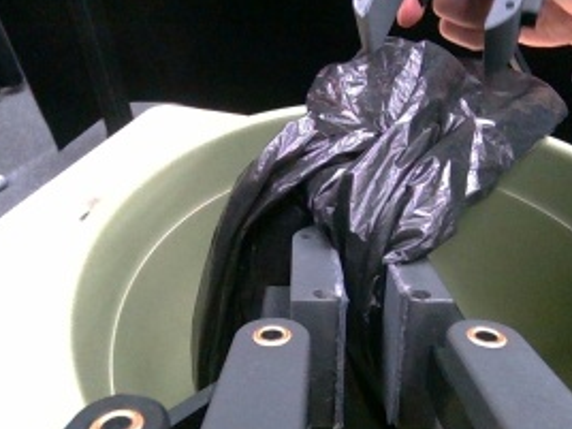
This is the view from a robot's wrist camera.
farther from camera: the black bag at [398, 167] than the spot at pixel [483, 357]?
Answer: yes
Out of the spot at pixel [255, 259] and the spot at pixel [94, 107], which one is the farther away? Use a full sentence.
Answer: For the spot at pixel [255, 259] versus the spot at pixel [94, 107], the deeper object is the spot at pixel [94, 107].
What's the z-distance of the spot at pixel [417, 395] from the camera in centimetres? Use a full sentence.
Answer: Measured from the camera, the spot at pixel [417, 395] is 8.1 centimeters away.
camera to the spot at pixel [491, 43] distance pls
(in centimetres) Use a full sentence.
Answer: The camera is separated from the spot at pixel [491, 43] by 17.6 centimeters.
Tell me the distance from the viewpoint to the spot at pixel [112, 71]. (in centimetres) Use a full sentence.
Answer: The depth of the spot at pixel [112, 71] is 160.6 centimeters.
